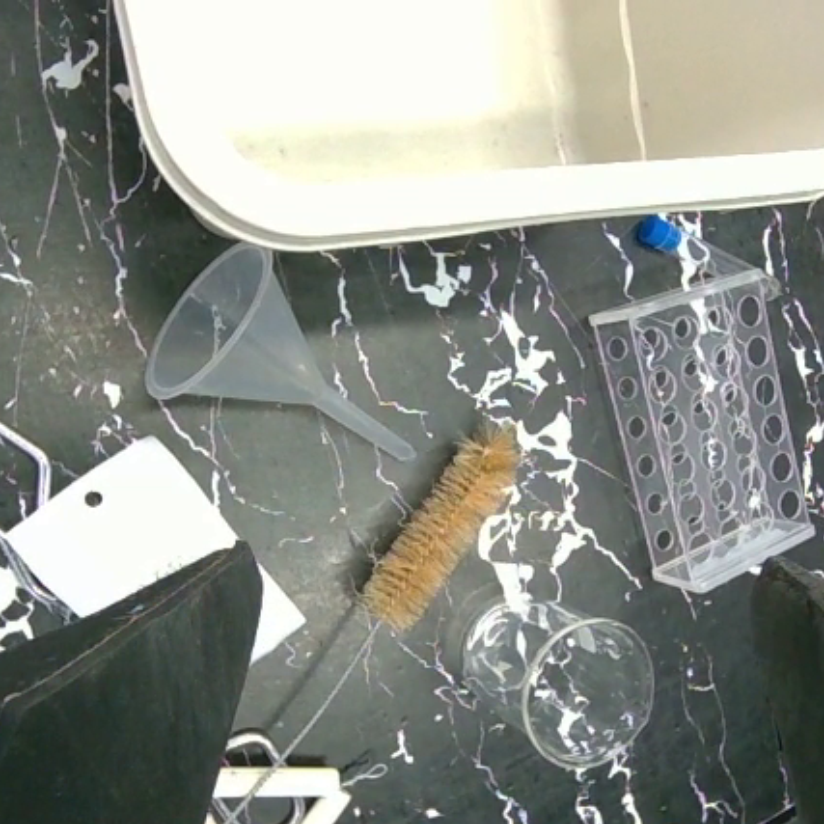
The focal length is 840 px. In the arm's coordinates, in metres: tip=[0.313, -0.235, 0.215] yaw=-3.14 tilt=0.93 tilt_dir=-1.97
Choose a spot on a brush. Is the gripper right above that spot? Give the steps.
Brush: at (415, 568)
Going straight down, the gripper lands at: (269, 495)
Gap right in the image ≈ 0.052 m
Gap up in the image ≈ -0.029 m
Image right, in the arm's axes = (cos(yaw), sin(yaw)) = (cos(-3.14), sin(-3.14)) = (-1.000, -0.002)
Image up, in the arm's axes = (-sin(yaw), cos(yaw)) = (0.002, -1.000)
Move = gap right × image right + gap up × image up = 0.052 × (-1.000, -0.002) + (-0.029) × (0.002, -1.000) = (-0.052, 0.029) m
Target = tip + move = (0.313, -0.235) + (-0.052, 0.029) = (0.261, -0.206) m
Distance to move = √((-0.052)² + 0.029²) = 0.060 m
Lined up (within 0.02 m)? 0.060 ≥ 0.02, so no
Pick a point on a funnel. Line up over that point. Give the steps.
Funnel: at (234, 352)
Going straight down, the gripper lands at: (269, 495)
Gap right in the image ≈ -0.020 m
Gap up in the image ≈ 0.051 m
Image right, in the arm's axes = (cos(yaw), sin(yaw)) = (cos(-3.14), sin(-3.14)) = (-1.000, -0.002)
Image up, in the arm's axes = (-sin(yaw), cos(yaw)) = (0.002, -1.000)
Move = gap right × image right + gap up × image up = -0.020 × (-1.000, -0.002) + 0.051 × (0.002, -1.000) = (0.020, -0.051) m
Target = tip + move = (0.313, -0.235) + (0.020, -0.051) = (0.333, -0.286) m
Distance to move = √(0.020² + (-0.051)²) = 0.055 m
Lined up before the move (within 0.02 m)? 0.055 ≥ 0.02, so no
